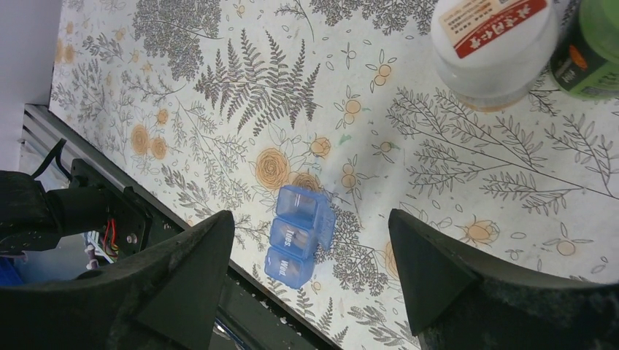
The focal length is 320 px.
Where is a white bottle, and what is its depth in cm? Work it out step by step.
Pixel: (488, 68)
Edge pixels: (436, 55), (550, 55)
Span in the image = 550 - 436 = 114 px
Physical span ≈ 4.2 cm
Distance from the camera = focal length · physical span / span in the image = 320 · 4.2 / 114 = 11.8 cm
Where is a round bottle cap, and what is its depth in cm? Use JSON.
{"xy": [501, 50], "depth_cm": 11.2}
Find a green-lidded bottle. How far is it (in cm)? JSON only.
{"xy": [585, 57], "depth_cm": 13.0}
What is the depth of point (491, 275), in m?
0.073
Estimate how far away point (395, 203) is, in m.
0.246
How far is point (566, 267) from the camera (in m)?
0.195
